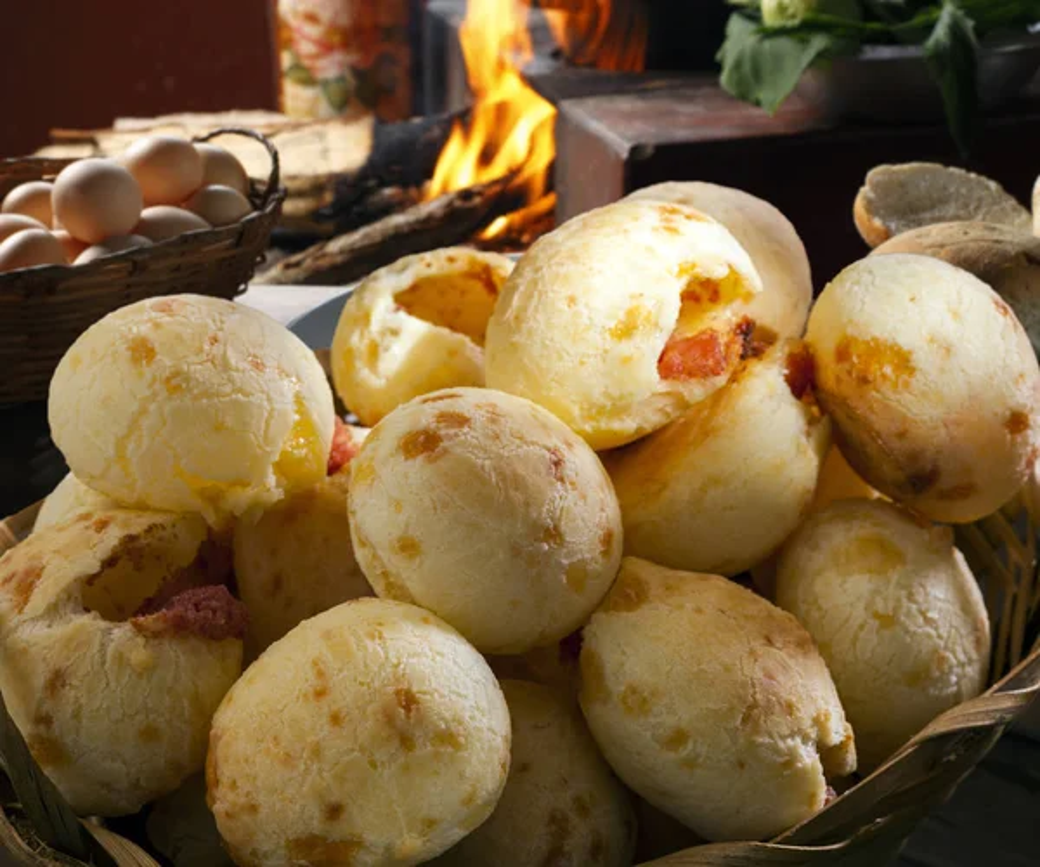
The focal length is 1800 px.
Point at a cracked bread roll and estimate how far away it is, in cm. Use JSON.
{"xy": [713, 703], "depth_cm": 39.1}
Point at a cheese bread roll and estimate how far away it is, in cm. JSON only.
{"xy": [191, 406], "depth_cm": 41.0}
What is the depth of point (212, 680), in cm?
39.9
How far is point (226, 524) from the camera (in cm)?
42.4
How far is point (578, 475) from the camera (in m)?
0.402
